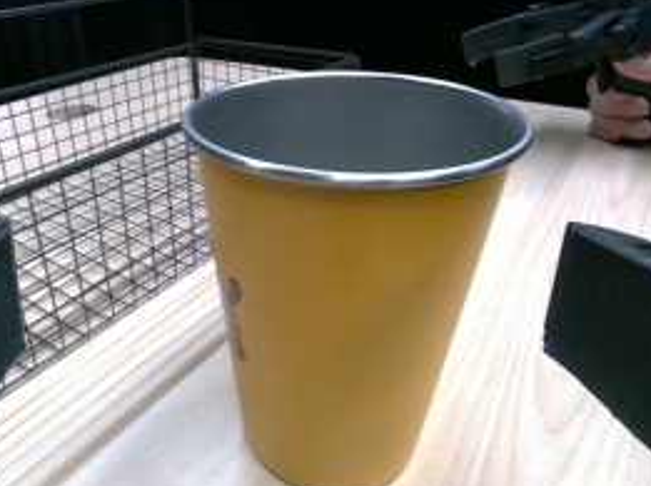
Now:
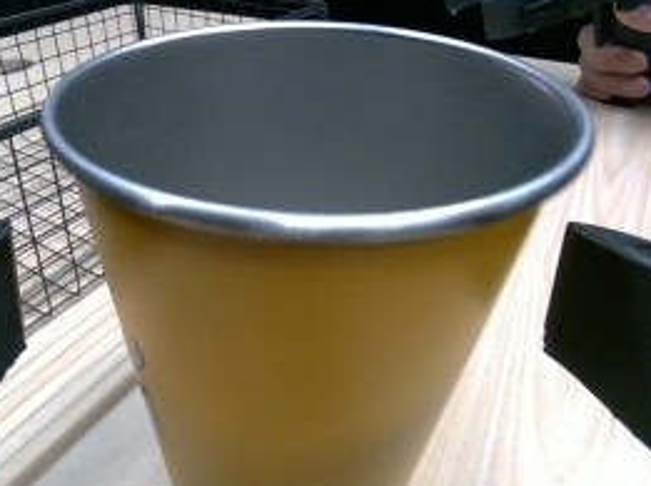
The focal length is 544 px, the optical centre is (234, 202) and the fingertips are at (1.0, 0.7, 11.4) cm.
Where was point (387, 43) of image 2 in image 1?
[406, 87]
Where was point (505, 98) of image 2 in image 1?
[485, 120]
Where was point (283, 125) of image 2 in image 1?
[325, 145]
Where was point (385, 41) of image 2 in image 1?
[404, 85]
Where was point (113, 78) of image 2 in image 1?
[214, 108]
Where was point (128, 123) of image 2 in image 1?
[225, 139]
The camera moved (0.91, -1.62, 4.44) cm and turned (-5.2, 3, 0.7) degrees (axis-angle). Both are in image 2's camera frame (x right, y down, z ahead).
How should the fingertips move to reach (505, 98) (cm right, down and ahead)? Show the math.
Same point in image 1: (485, 120)
Lens distortion: small
With the camera's turn undone = (485, 120) rotated by (5.2, -3, -0.7) degrees = (454, 68)
Disparity in x = 454 - 505 = -51 px
Pixels from centre = 454 - 234 = 220 px
Depth = (focal length * move right - pixels from centre * move ahead) / disparity = (544 * 0.91 - 220 * 4.44) / (-51) = (495.04 - 976.8) / (-51) = -481.76 / (-51) = 9.4 cm
Right of the camera = (x - centre x) * depth / focal length = (505 - 234) * 9.4 / 544 = 4.7 cm
Down from the camera = (y - centre y) * depth / focal length = (98 - 202) * 9.4 / 544 = -1.8 cm
Offset = (right, down, depth) - fingertips = (4.7, -1.8, 9.4) - (1.0, 0.7, 11.4) = (3.7, -2.5, -2.0) cm
Would closing now pinch that exact spot? no
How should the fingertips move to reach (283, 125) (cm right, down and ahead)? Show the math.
Same point in image 1: (325, 145)
Lens distortion: small
With the camera's turn undone = (325, 145) rotated by (5.2, -3, -0.7) degrees = (296, 94)
Disparity in y = 94 - 125 = -31 px
Pixels from centre = 94 - 202 = -108 px
Depth = (focal length * move down - pixels from centre * move ahead) / disparity = (544 * (-1.62) - (-108) * 4.44) / (-31) = (-881.28 - (-479.52)) / (-31) = -401.76 / (-31) = 13.0 cm
Right of the camera = (x - centre x) * depth / focal length = (283 - 234) * 13.0 / 544 = 1.2 cm
Down from the camera = (y - centre y) * depth / focal length = (125 - 202) * 13.0 / 544 = -1.8 cm
Offset = (right, down, depth) - fingertips = (1.2, -1.8, 13.0) - (1.0, 0.7, 11.4) = (0.2, -2.5, 1.6) cm
Would closing now pinch that exact spot? no
